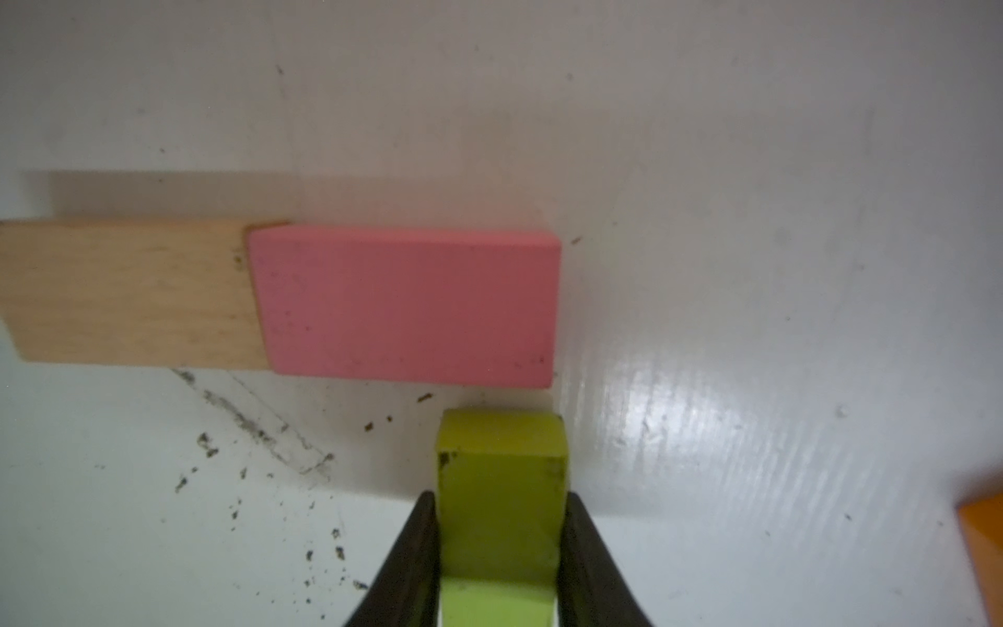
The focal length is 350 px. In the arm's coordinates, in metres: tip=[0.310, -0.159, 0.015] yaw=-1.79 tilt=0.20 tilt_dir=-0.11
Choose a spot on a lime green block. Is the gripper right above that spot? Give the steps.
Lime green block: at (502, 462)
Going straight down, the gripper lands at: (500, 509)
Offset right in the image ≈ 0.000 m
Offset up in the image ≈ 0.026 m
Image right, in the arm's axes = (cos(yaw), sin(yaw)) = (cos(-1.79), sin(-1.79)) = (-0.217, -0.976)
Image up, in the arm's axes = (-sin(yaw), cos(yaw)) = (0.976, -0.217)
Move = offset right * image right + offset up * image up = 0.000 * (-0.217, -0.976) + 0.026 * (0.976, -0.217) = (0.025, -0.006) m
Target = tip + move = (0.310, -0.159) + (0.025, -0.006) = (0.335, -0.165) m
Distance to move = sqrt(0.025^2 + (-0.006)^2) = 0.026 m
Lined up (within 0.02 m)? 0.026 >= 0.02, so no
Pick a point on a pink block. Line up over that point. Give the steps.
Pink block: at (407, 309)
Going straight down, the gripper lands at: (500, 509)
Offset right in the image ≈ -0.018 m
Offset up in the image ≈ 0.057 m
Image right, in the arm's axes = (cos(yaw), sin(yaw)) = (cos(-1.79), sin(-1.79)) = (-0.217, -0.976)
Image up, in the arm's axes = (-sin(yaw), cos(yaw)) = (0.976, -0.217)
Move = offset right * image right + offset up * image up = -0.018 * (-0.217, -0.976) + 0.057 * (0.976, -0.217) = (0.060, 0.005) m
Target = tip + move = (0.310, -0.159) + (0.060, 0.005) = (0.370, -0.154) m
Distance to move = sqrt(0.060^2 + 0.005^2) = 0.060 m
Lined up before moving (within 0.02 m)? 0.060 >= 0.02, so no
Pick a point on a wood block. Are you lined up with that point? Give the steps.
Wood block: at (125, 293)
Going straight down, the gripper lands at: (500, 509)
Offset right in the image ≈ -0.078 m
Offset up in the image ≈ 0.059 m
Image right, in the arm's axes = (cos(yaw), sin(yaw)) = (cos(-1.79), sin(-1.79)) = (-0.217, -0.976)
Image up, in the arm's axes = (-sin(yaw), cos(yaw)) = (0.976, -0.217)
Move = offset right * image right + offset up * image up = -0.078 * (-0.217, -0.976) + 0.059 * (0.976, -0.217) = (0.075, 0.063) m
Target = tip + move = (0.310, -0.159) + (0.075, 0.063) = (0.385, -0.096) m
Distance to move = sqrt(0.075^2 + 0.063^2) = 0.098 m
Lined up (within 0.02 m)? 0.098 >= 0.02, so no
